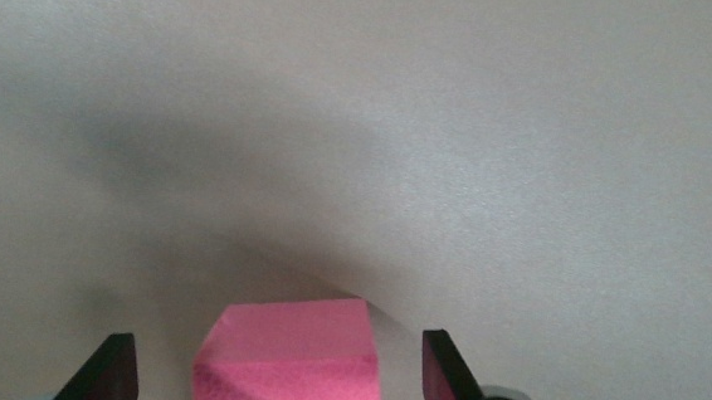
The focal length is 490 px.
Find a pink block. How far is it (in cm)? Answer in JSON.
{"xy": [288, 385], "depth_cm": 15.0}
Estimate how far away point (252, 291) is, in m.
0.214
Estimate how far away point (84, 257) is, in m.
0.215
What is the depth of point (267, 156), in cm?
21.3
